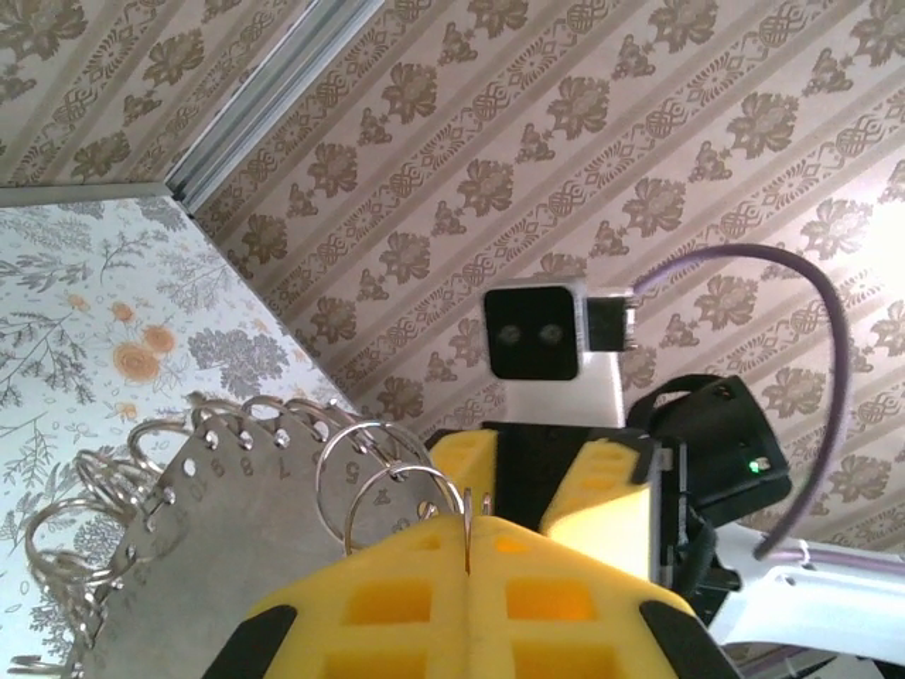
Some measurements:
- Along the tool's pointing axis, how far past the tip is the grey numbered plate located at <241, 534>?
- 0.015 m in the pointing direction.
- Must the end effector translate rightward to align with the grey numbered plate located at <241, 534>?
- No.
